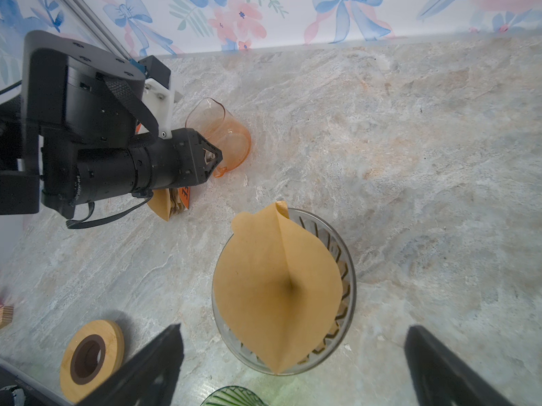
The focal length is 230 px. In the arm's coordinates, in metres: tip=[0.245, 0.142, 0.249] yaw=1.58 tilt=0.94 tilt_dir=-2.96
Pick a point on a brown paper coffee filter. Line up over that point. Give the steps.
Brown paper coffee filter: at (279, 285)
Where the gripper would land: (317, 333)
Error right in the image ≈ -0.043 m
Error up in the image ≈ 0.037 m
Image right, in the arm's axes = (cos(yaw), sin(yaw)) = (cos(1.58), sin(1.58)) = (-0.009, 1.000)
Image up, in the arm's axes = (-sin(yaw), cos(yaw)) = (-1.000, -0.009)
Move = error right × image right + error up × image up = -0.043 × (-0.009, 1.000) + 0.037 × (-1.000, -0.009) = (-0.037, -0.043) m
New position = tip + move = (0.245, 0.142) + (-0.037, -0.043) = (0.208, 0.099) m
Length of the move = √((-0.037)² + (-0.043)²) = 0.057 m
Already lined up (within 0.02 m)? 0.057 ≥ 0.02, so no
